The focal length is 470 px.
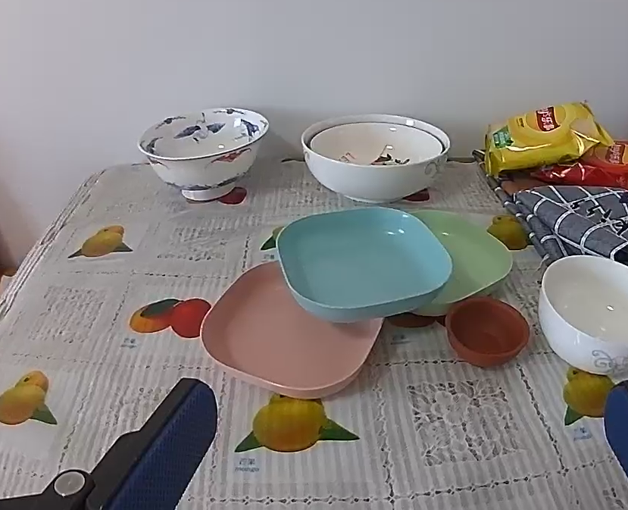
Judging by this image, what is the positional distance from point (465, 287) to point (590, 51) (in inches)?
20.49

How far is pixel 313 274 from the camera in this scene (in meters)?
0.420

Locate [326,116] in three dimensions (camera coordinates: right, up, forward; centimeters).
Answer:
(1.5, 21.3, 70.0)

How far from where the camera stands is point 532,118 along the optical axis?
601 mm

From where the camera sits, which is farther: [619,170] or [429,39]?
[429,39]

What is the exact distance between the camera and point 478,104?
0.688 metres

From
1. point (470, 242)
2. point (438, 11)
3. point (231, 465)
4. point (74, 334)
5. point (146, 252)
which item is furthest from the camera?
point (438, 11)

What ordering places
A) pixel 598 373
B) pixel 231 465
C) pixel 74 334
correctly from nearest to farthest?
pixel 231 465
pixel 598 373
pixel 74 334

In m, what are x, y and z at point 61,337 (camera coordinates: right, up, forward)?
(-0.252, -0.079, 0.406)

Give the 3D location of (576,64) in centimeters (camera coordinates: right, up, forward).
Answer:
(42.5, 32.6, 64.1)

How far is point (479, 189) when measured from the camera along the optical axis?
616 millimetres

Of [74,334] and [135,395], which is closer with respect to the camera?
[135,395]

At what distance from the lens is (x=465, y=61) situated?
2.136 ft

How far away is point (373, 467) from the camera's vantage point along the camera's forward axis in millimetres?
294

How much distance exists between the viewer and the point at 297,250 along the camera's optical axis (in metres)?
0.436

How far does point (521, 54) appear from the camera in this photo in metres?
0.640

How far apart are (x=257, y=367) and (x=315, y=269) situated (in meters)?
0.106

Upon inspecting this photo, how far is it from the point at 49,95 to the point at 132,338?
511 mm

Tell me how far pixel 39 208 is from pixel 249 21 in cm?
51.5

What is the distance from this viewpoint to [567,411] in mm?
312

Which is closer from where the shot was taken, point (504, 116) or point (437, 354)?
point (437, 354)

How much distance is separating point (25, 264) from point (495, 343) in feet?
1.780

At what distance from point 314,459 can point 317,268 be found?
180 millimetres
